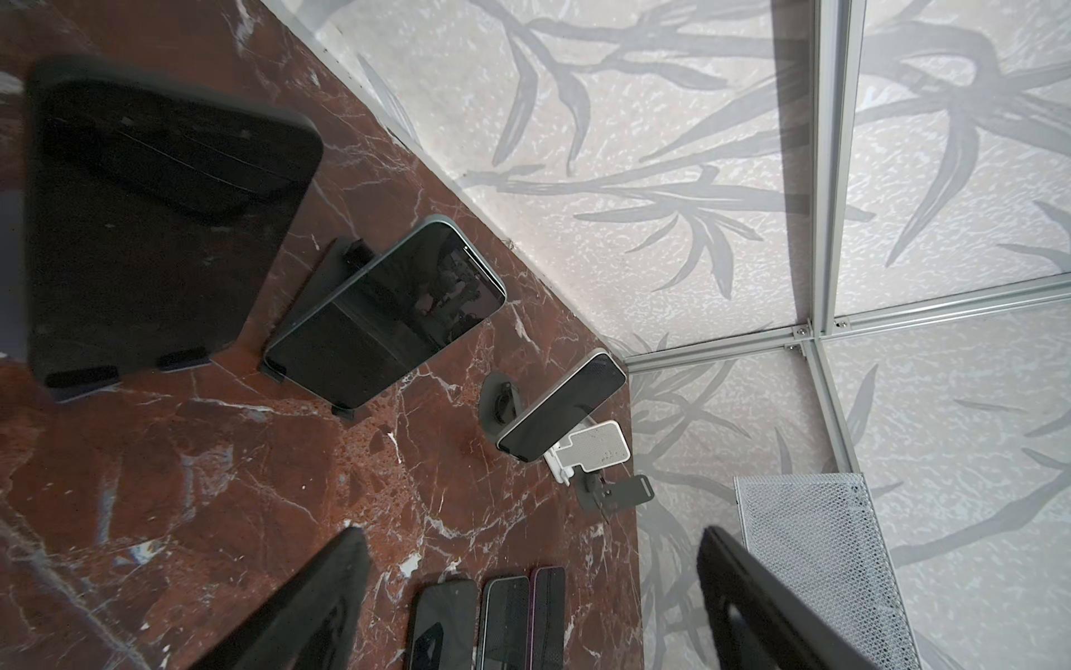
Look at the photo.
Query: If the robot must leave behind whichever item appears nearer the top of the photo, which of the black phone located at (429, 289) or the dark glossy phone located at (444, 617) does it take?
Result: the dark glossy phone
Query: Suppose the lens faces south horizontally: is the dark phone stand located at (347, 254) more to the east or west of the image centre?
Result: east
